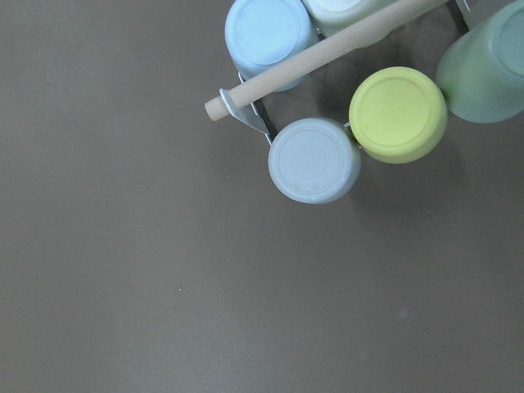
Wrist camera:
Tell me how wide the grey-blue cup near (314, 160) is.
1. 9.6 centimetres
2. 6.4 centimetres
2
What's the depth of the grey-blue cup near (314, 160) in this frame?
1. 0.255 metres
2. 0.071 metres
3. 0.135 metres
1
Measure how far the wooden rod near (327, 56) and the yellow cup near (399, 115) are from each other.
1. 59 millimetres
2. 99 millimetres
1
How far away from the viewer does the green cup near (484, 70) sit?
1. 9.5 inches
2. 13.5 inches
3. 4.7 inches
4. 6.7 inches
1
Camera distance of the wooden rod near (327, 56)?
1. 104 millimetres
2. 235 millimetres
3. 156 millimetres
2
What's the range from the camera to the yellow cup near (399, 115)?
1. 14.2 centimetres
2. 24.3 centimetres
2
